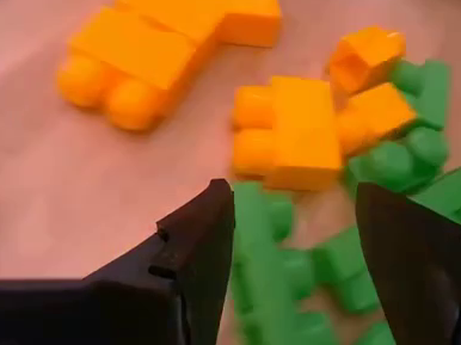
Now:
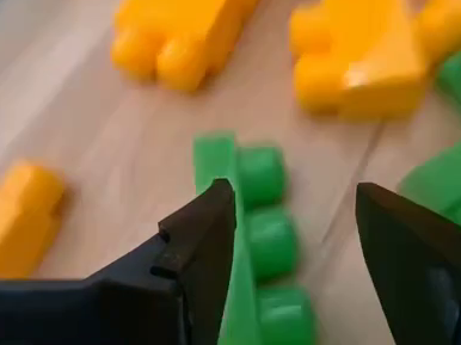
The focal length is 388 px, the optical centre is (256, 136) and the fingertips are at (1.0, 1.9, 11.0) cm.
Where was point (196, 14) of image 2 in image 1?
[156, 65]
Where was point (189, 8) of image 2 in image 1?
[150, 58]
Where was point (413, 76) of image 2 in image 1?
[333, 168]
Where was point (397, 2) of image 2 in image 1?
[327, 104]
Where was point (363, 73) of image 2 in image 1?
[296, 156]
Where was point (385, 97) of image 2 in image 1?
[308, 178]
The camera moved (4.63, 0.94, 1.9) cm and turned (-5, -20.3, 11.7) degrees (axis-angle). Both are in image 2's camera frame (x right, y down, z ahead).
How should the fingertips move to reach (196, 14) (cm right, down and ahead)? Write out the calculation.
Match in image 1: (156, 65)
Lens distortion: small
With the camera's turn undone = (156, 65) rotated by (5, 20.3, -11.7) degrees = (279, 40)
Parallax in x = 279 − 196 = 83 px
Pixels from centre = 279 − 256 = 23 px
Depth = (focal length × move right − pixels from centre × move ahead) ÷ parallax = (388 × 4.63 − 23 × 1.9) ÷ 83 = (1796.44 − 43.7) ÷ 83 = 1752.74 ÷ 83 = 21.1 cm
Right of the camera = (x − centre x) × depth ÷ focal length = (196 − 256) × 21.1 ÷ 388 = -3.3 cm
Down from the camera = (y − centre y) × depth ÷ focal length = (14 − 136) × 21.1 ÷ 388 = -6.6 cm
From the fingertips = (right, down, depth) − fingertips = (-3.3, -6.6, 21.1) − (1.0, 1.9, 11.0) = (-4.3, -8.5, 10.1) cm
Between the fingers? no
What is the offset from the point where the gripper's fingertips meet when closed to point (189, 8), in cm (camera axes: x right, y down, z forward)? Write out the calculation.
Match in image 1: (150, 58)
Lens distortion: small
With the camera's turn undone = (150, 58) rotated by (5, 20.3, -11.7) degrees = (272, 35)
Parallax in x = 272 − 189 = 83 px
Pixels from centre = 272 − 256 = 16 px
Depth = (focal length × move right − pixels from centre × move ahead) ÷ parallax = (388 × 4.63 − 16 × 1.9) ÷ 83 = (1796.44 − 30.4) ÷ 83 = 1766.04 ÷ 83 = 21.3 cm
Right of the camera = (x − centre x) × depth ÷ focal length = (189 − 256) × 21.3 ÷ 388 = -3.7 cm
Down from the camera = (y − centre y) × depth ÷ focal length = (8 − 136) × 21.3 ÷ 388 = -7.0 cm
From the fingertips = (right, down, depth) − fingertips = (-3.7, -7.0, 21.3) − (1.0, 1.9, 11.0) = (-4.7, -8.9, 10.3) cm
Between the fingers? no
